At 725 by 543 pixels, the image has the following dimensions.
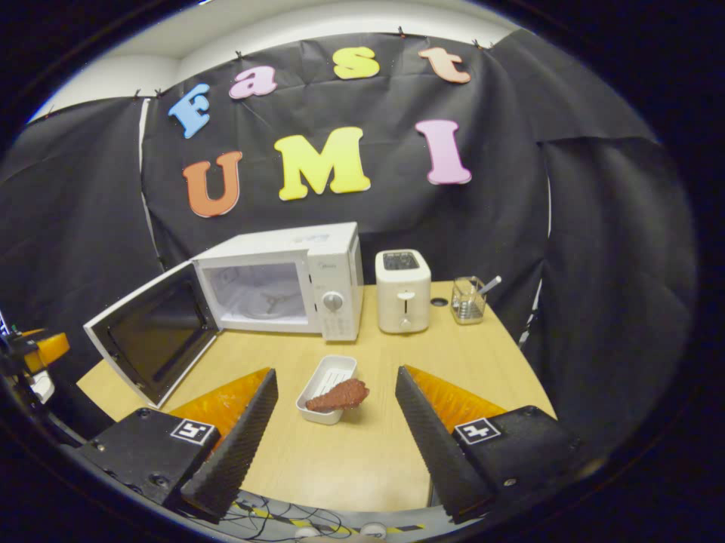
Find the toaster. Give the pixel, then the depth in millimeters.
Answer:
(403, 292), 531 millimeters

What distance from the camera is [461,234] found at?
2.949ft

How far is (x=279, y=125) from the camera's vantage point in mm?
797

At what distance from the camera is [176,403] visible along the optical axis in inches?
12.31

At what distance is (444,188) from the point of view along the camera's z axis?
0.842 metres

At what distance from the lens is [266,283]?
67.1cm

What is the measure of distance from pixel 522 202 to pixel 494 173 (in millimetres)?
189

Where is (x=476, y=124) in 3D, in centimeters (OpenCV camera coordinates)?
(49.9, -68.2, 73.4)

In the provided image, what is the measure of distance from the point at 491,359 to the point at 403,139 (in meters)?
0.871

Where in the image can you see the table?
(363, 460)

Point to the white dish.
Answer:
(326, 386)

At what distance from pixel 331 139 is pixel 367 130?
0.151 m

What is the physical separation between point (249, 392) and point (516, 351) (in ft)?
1.811

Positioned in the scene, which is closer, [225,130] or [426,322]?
[426,322]

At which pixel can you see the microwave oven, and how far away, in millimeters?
[284, 282], 664 millimeters

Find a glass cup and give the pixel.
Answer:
(467, 299)

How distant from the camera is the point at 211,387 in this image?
1.253ft

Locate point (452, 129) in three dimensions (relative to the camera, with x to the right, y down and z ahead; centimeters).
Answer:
(38.3, -63.7, 75.9)

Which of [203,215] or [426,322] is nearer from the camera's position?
[426,322]

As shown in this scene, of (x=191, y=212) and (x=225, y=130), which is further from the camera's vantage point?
(x=191, y=212)

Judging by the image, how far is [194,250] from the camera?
0.934 meters

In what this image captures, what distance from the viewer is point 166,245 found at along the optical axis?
0.921m
